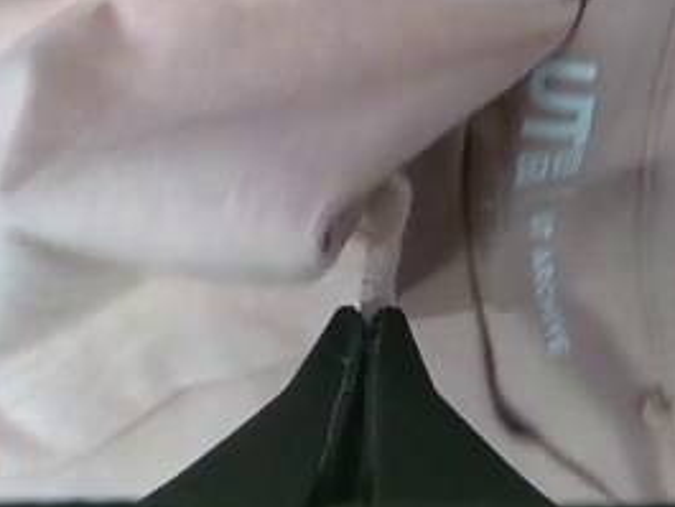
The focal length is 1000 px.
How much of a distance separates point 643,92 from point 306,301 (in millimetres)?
77

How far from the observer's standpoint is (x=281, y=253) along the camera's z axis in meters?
0.150

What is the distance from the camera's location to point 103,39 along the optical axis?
0.605 ft

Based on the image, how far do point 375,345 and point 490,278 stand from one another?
0.190 feet

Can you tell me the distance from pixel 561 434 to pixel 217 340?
73mm

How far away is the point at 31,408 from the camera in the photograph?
0.243m

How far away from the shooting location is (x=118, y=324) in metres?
0.220

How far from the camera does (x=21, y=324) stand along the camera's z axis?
0.733ft

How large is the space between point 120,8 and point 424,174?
2.48 inches

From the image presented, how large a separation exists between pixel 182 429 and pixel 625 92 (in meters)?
0.133

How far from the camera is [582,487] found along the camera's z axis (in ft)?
0.635

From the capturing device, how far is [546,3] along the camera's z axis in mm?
143

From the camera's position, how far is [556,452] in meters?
0.193

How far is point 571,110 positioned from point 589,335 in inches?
1.64

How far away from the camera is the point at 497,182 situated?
173 millimetres

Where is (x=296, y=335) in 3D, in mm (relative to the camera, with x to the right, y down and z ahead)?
(-8, 16, 204)

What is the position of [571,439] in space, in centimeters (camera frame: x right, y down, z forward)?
(4.4, 3.5, 18.9)

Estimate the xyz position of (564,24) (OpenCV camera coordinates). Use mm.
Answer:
(34, -35, 147)
